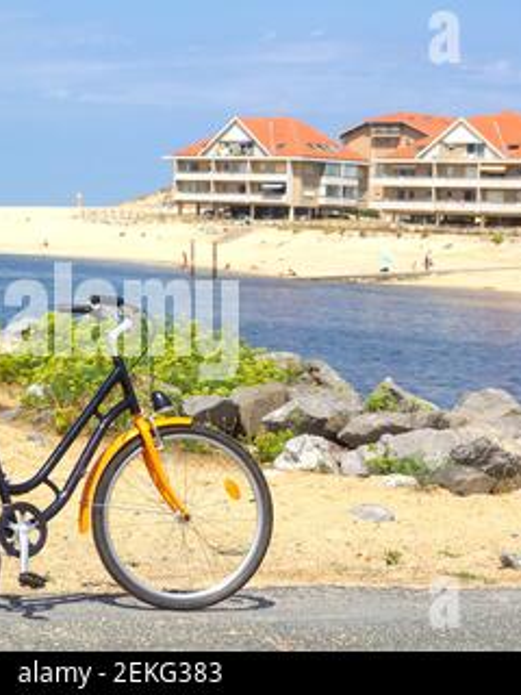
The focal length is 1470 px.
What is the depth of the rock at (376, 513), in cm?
1036.7
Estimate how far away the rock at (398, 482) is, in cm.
1197.7
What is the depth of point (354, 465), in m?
12.738
